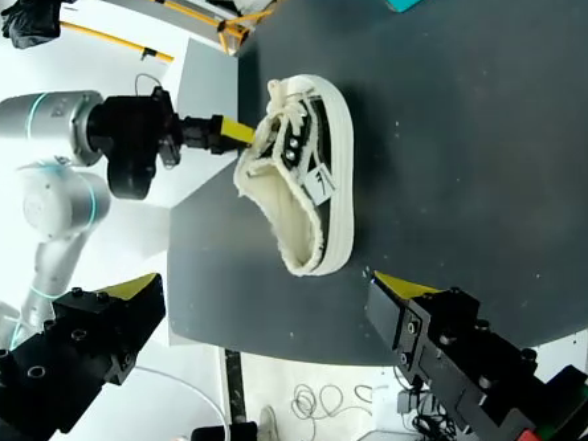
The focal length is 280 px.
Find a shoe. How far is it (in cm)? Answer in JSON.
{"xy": [306, 196], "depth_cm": 27.9}
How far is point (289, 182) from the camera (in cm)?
28.0
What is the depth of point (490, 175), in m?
0.187
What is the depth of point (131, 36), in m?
1.758
